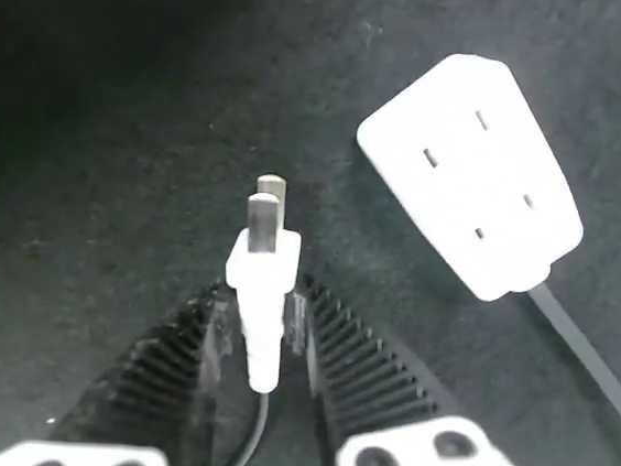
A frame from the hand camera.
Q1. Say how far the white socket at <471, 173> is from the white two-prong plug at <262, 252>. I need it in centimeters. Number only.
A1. 4.7

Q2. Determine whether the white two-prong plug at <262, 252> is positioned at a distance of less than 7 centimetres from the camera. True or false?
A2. False

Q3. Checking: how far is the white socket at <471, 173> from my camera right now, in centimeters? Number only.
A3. 10.2

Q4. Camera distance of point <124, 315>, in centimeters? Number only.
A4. 12.3

